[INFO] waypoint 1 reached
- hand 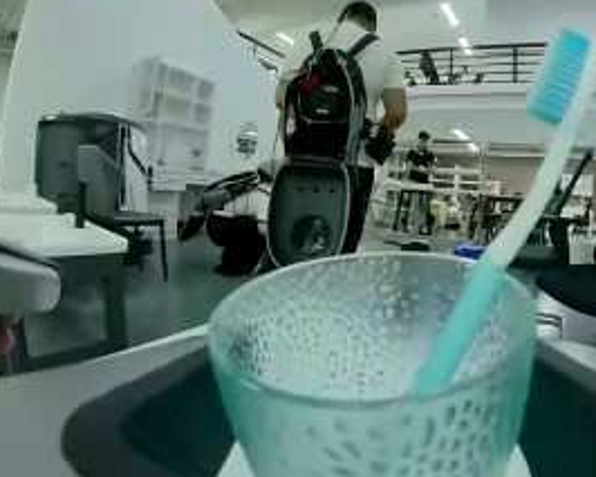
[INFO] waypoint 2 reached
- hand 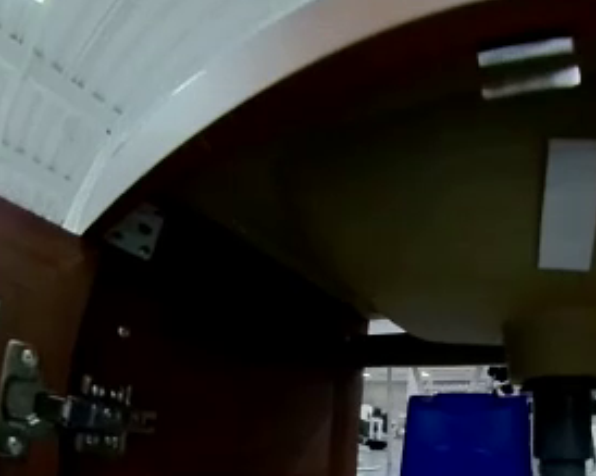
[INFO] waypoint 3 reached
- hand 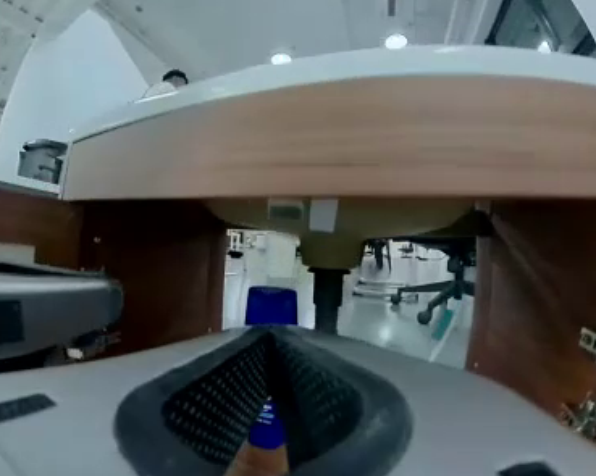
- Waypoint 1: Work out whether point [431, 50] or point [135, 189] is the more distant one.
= point [431, 50]
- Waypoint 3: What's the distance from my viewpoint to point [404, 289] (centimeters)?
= 138
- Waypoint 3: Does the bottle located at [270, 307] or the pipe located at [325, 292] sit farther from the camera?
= pipe
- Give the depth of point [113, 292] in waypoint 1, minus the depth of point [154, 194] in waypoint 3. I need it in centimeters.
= 95
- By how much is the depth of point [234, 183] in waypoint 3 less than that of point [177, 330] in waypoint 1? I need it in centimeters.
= 143
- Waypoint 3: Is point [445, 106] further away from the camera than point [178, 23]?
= no
